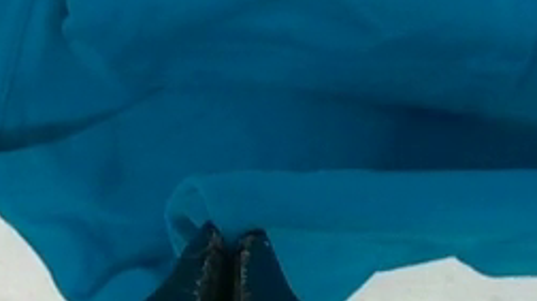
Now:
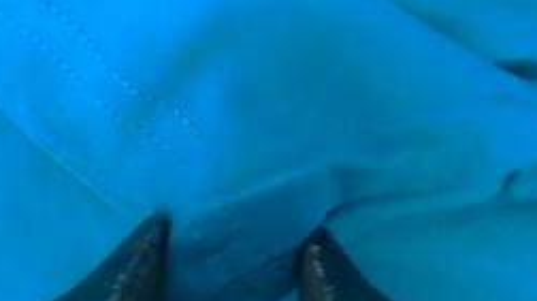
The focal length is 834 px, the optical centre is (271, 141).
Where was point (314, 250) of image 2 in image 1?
on the gripper
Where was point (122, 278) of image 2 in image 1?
on the gripper
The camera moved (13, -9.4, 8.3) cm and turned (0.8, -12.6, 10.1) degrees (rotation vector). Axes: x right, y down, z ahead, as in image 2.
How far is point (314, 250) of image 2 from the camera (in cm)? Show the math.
Same point in image 1: it moves with the camera, so can't triangulate
Depth by eye ~ 12.9 cm
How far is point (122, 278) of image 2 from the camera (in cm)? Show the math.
Same point in image 1: it moves with the camera, so can't triangulate
Depth by eye ~ 11.4 cm
